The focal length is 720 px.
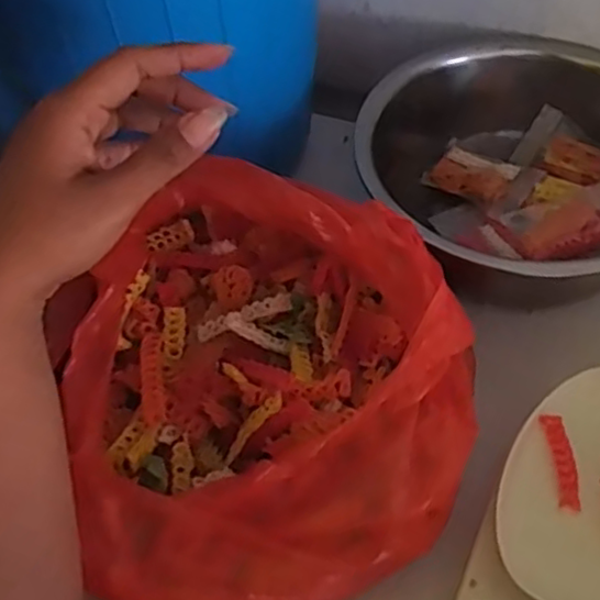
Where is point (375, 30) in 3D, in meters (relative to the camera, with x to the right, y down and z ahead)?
(0.070, -0.251, 0.647)

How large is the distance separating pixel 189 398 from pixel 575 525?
235 millimetres

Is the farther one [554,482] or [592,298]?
[592,298]

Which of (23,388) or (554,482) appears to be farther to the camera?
(554,482)

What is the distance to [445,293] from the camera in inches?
16.21

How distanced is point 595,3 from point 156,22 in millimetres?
341

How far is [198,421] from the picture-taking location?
1.501 ft

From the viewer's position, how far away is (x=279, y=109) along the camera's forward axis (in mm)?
557

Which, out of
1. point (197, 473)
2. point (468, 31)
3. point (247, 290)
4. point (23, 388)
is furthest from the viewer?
point (468, 31)

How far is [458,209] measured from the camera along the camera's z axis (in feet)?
1.94

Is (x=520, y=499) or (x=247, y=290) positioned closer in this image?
(x=520, y=499)

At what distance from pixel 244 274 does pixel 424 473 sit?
0.19 m

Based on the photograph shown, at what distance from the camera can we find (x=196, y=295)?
1.690ft

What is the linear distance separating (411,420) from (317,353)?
0.10 metres

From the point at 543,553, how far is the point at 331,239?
21.4 centimetres

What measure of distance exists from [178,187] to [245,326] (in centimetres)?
10.9

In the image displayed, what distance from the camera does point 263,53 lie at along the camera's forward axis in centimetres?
50.6

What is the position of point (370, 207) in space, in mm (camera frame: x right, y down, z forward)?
(45, -59, 444)

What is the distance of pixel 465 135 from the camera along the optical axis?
0.60 m

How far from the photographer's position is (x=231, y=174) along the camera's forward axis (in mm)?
475

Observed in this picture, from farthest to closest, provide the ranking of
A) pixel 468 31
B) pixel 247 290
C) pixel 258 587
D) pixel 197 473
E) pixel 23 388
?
1. pixel 468 31
2. pixel 247 290
3. pixel 197 473
4. pixel 258 587
5. pixel 23 388

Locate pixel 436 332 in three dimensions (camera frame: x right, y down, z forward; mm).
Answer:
(78, 17, 404)

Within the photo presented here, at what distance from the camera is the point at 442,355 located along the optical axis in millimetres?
401
